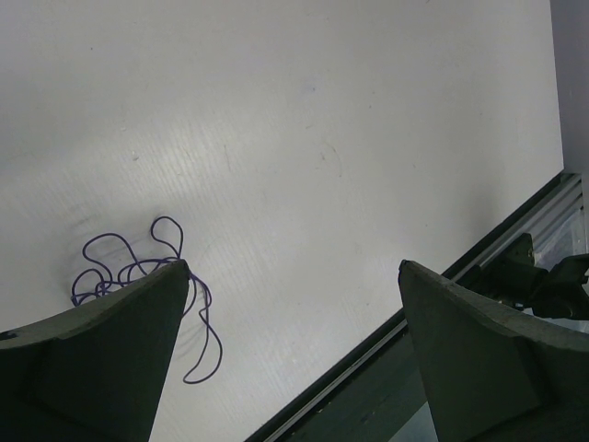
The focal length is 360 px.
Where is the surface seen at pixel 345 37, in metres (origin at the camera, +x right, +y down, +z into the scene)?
(0.051, -0.197, 0.374)

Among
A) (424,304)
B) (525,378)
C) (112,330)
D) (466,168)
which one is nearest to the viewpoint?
(525,378)

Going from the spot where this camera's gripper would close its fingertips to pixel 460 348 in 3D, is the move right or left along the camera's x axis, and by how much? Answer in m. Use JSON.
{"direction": "right", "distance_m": 0.045}

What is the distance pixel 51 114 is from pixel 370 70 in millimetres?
308

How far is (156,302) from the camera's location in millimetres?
116

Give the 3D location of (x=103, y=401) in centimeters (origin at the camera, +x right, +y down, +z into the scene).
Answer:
(-4.6, 4.2, 8.5)

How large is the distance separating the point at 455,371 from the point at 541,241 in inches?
27.33

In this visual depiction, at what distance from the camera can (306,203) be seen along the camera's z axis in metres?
0.378

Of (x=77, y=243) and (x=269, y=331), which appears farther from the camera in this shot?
(x=269, y=331)

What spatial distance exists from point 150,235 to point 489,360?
276 mm

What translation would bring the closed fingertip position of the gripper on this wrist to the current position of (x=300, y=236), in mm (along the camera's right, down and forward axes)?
(6, -7, 230)

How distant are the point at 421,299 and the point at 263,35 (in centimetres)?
29.4

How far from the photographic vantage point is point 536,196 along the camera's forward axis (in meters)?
0.641

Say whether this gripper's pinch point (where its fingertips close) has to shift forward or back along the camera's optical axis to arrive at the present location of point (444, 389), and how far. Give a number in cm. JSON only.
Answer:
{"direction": "back", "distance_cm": 4.4}

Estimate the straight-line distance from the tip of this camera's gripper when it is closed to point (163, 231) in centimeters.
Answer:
19.2

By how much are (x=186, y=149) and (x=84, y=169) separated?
7.9cm

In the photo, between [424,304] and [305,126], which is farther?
[305,126]

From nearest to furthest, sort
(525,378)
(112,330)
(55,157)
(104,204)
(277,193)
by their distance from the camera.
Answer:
(525,378), (112,330), (55,157), (104,204), (277,193)

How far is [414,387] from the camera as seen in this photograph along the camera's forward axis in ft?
1.682

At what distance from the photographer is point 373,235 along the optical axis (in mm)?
435

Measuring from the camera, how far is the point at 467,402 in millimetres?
90

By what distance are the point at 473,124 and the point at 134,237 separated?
465 mm

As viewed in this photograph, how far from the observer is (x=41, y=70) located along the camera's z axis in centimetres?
24.6

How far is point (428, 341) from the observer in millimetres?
117

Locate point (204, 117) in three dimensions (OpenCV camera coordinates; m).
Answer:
(-0.079, -0.094, 0.310)

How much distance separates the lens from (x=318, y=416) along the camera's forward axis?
1.401 ft

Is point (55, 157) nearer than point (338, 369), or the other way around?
point (55, 157)
